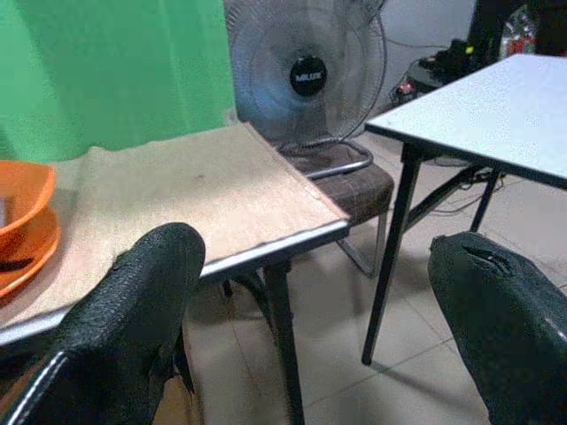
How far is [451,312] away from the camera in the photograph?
8.9 centimetres

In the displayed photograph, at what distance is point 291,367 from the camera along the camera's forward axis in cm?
58.4

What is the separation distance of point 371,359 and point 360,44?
807mm

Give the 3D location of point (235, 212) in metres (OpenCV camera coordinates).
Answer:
(-0.059, -0.001, 0.413)

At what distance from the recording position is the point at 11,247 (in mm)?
352

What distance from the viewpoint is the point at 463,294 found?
84 mm

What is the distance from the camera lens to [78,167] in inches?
20.82

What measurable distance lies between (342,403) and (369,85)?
0.811 metres

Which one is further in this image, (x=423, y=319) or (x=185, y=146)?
(x=423, y=319)

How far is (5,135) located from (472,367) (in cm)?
62.6

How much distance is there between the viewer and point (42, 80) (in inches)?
19.18

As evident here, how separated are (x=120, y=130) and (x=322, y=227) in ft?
1.226

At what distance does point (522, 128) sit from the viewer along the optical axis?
22.39 inches

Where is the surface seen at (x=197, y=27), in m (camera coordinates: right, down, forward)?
(-0.132, -0.273, 0.528)

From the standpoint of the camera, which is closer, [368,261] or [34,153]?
[34,153]

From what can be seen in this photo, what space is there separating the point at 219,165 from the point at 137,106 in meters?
0.168

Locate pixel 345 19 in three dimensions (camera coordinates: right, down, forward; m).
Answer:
(0.140, -0.458, 0.853)

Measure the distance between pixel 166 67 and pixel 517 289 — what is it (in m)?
0.572

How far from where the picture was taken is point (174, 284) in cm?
8.2

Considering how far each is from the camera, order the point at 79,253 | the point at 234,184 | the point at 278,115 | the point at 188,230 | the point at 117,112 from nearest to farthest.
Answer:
the point at 188,230, the point at 79,253, the point at 234,184, the point at 117,112, the point at 278,115

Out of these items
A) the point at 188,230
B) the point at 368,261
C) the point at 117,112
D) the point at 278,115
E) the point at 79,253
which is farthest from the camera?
the point at 368,261

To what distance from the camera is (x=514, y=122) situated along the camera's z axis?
591 millimetres

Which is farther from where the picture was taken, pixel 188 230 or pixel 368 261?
pixel 368 261
